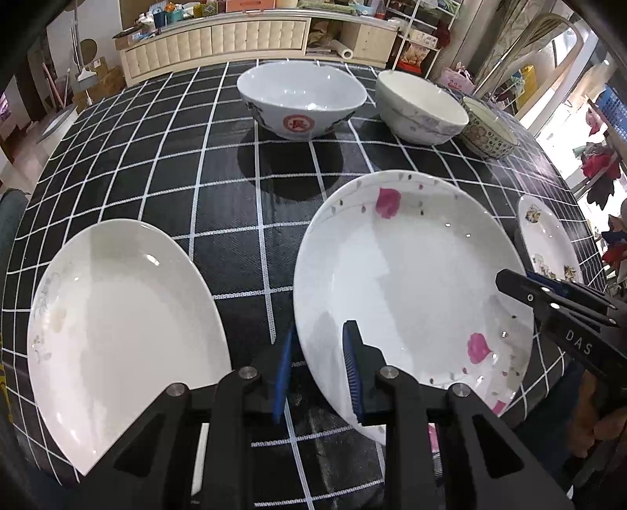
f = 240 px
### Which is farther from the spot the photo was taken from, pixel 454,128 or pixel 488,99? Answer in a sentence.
That's pixel 488,99.

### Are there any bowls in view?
Yes, there are bowls toward the far side of the table.

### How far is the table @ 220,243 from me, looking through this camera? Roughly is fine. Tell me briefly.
About 6 in from the camera.

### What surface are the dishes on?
A table with a black-and-white checked cloth.

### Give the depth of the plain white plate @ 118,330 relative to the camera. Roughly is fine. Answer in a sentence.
It's roughly 4 in from the lens.

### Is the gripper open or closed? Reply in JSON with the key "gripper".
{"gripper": "open"}

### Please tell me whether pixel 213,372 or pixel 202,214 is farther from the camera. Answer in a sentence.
The farther one is pixel 202,214.

